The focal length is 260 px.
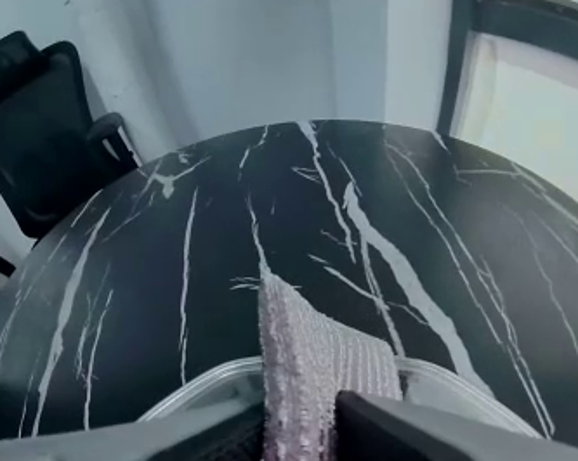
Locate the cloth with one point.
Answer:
(297, 368)

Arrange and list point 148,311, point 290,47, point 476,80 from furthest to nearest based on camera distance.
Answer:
1. point 476,80
2. point 290,47
3. point 148,311

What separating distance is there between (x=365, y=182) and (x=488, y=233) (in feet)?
0.435

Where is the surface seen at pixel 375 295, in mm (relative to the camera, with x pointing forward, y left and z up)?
(175, -62, -46)

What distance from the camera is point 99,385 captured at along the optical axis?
0.521 ft

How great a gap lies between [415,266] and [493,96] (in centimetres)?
57.6

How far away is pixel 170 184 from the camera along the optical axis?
345mm

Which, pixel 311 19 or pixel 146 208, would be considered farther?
pixel 311 19

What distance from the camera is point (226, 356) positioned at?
0.162 metres

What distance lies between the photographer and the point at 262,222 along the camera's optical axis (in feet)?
0.827

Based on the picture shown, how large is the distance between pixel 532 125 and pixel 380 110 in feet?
1.366

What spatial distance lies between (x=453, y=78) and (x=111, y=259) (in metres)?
0.655

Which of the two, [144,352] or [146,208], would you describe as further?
[146,208]

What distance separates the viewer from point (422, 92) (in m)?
0.420

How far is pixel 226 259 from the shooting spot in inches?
8.90

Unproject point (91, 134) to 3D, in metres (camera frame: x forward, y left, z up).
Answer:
(0.569, 0.495, 0.248)

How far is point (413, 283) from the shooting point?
6.91 inches

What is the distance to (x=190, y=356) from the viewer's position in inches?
6.56

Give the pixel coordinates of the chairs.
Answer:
[35, 111]
